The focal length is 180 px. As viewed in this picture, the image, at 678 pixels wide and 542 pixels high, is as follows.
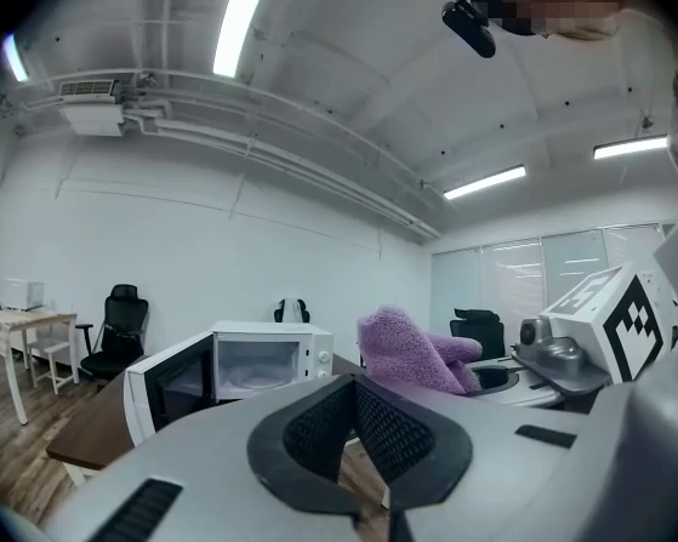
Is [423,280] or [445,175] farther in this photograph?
[423,280]

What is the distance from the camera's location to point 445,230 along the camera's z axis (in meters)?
3.620

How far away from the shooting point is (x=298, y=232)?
2.567 metres

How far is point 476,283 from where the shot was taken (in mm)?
2914

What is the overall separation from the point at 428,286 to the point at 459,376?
4.057 m

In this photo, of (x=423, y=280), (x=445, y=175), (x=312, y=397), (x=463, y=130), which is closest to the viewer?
(x=312, y=397)

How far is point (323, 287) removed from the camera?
2641mm

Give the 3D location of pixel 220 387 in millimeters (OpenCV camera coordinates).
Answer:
(-403, 380, 487)

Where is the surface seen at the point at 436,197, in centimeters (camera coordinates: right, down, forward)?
(202.4, -159.9, 347.2)

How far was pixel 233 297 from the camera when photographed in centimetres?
200.0

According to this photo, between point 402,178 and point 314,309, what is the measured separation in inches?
111.84

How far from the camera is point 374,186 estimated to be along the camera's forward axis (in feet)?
10.075

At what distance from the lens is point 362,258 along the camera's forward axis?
3101mm

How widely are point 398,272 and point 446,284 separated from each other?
106.9 centimetres

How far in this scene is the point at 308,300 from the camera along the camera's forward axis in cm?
249.7

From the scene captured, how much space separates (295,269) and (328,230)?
82.0 centimetres

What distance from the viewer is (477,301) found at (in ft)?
9.272

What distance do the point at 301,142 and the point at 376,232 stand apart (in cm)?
196.0

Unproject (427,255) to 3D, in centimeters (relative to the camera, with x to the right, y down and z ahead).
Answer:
(200.3, -37.9, 389.7)

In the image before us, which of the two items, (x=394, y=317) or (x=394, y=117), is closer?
(x=394, y=317)

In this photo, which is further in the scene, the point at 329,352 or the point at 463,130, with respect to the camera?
the point at 463,130

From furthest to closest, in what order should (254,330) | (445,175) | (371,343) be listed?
1. (445,175)
2. (254,330)
3. (371,343)

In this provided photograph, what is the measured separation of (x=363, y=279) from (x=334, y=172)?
1.695 meters
